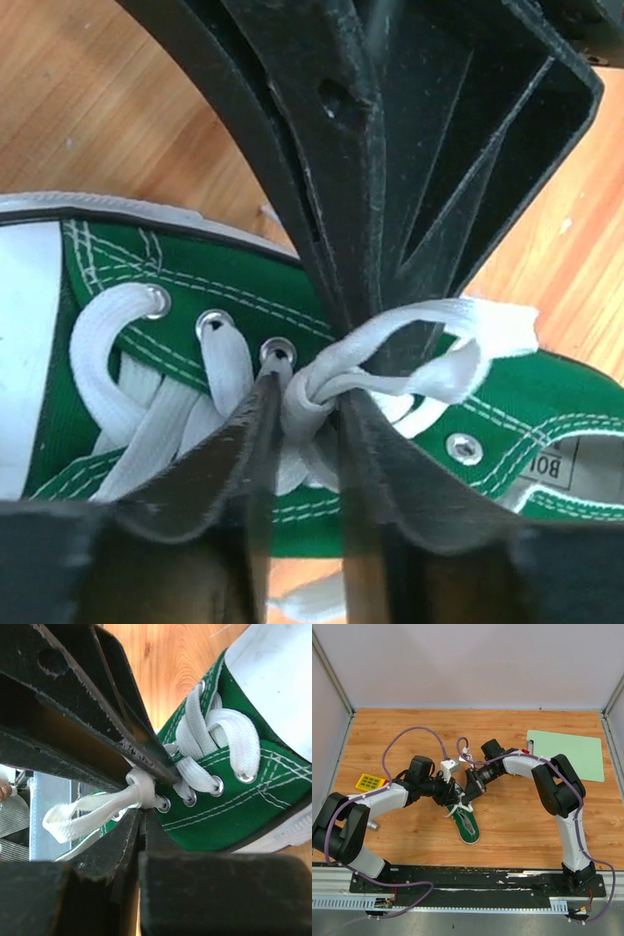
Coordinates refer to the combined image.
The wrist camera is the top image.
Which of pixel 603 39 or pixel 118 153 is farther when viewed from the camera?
pixel 118 153

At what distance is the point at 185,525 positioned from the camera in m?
0.07

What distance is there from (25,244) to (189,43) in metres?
0.07

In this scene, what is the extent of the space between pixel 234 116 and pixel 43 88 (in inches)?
3.73

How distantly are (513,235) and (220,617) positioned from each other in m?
0.20

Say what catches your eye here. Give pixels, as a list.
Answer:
- white laces (414, 349)

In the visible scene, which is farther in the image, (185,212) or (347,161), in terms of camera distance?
(185,212)

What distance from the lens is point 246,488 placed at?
9.5 centimetres

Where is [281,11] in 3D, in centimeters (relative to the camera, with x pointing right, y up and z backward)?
(-0.4, 3.8, -7.9)

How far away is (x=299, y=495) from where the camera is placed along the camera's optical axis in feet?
0.50

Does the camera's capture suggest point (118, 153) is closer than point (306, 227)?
No

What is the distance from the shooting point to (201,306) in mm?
152

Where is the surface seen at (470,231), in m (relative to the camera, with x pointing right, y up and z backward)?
(0.035, 0.018, -0.137)

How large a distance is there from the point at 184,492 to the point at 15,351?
7.2 cm

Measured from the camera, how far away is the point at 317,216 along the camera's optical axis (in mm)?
116

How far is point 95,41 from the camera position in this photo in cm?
18.2

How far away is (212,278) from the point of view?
15.7 centimetres

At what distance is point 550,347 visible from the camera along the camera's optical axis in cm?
24.4
